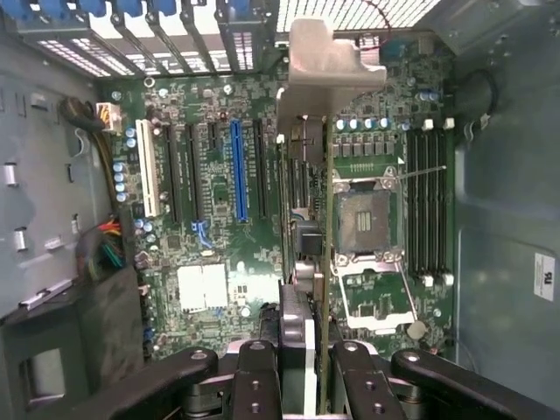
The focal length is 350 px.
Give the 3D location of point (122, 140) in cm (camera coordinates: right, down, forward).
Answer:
(-14.2, -6.7, 31.2)

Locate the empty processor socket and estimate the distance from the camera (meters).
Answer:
[366, 219], 0.332 meters

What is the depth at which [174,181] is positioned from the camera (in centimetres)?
31.0

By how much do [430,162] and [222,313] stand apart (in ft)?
0.810

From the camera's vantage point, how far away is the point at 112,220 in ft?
0.968

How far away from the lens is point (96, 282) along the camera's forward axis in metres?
0.252

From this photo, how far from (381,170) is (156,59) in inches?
8.52

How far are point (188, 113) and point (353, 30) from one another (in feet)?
0.519

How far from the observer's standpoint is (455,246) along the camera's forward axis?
13.33 inches

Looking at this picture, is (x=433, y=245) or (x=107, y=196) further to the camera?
(x=433, y=245)

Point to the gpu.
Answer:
(309, 237)

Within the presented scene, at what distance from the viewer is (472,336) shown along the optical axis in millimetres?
320

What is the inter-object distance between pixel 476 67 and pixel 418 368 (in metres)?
0.281

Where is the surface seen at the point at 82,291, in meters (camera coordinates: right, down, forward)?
(-0.133, 0.053, 0.231)

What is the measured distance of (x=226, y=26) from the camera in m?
0.209

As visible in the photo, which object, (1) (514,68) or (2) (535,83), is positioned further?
(1) (514,68)

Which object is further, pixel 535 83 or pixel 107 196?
pixel 107 196

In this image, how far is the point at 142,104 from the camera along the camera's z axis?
1.016 ft

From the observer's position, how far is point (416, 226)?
0.335 metres
